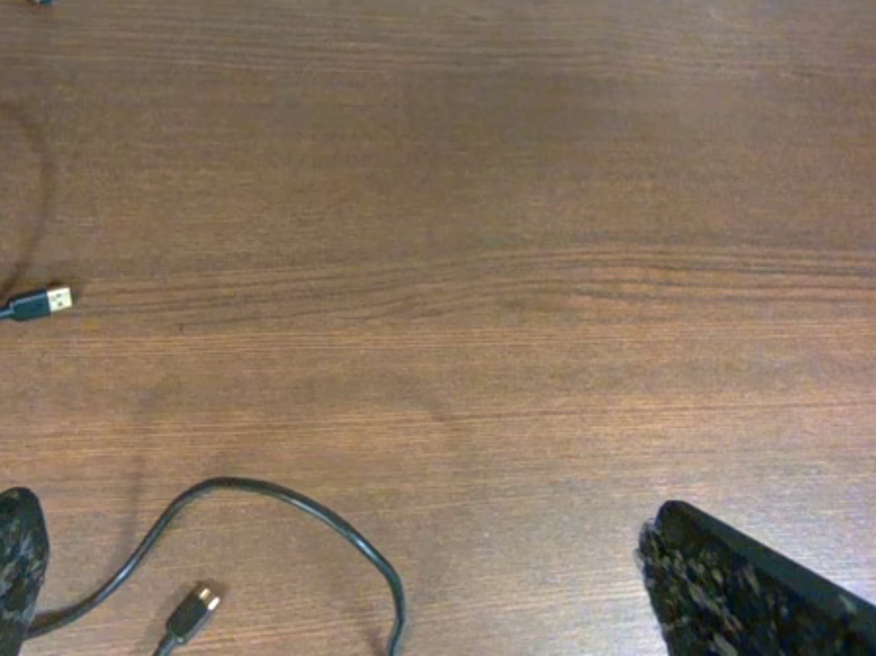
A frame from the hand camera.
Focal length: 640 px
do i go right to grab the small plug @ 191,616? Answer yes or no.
No

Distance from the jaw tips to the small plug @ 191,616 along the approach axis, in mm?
149 millimeters

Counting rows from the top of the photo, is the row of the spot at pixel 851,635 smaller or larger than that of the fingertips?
Larger

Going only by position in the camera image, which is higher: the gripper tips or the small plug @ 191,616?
The gripper tips

